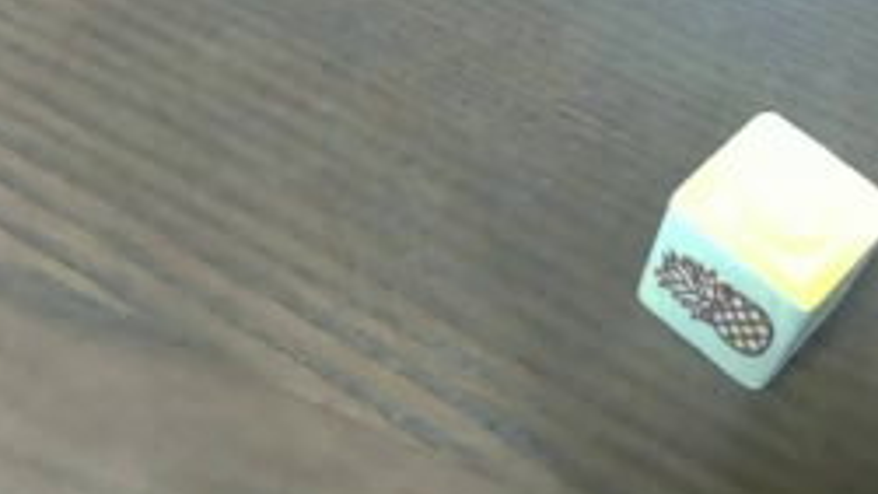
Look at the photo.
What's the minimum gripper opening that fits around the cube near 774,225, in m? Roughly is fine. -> 0.03
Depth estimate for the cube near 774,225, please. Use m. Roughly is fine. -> 0.18
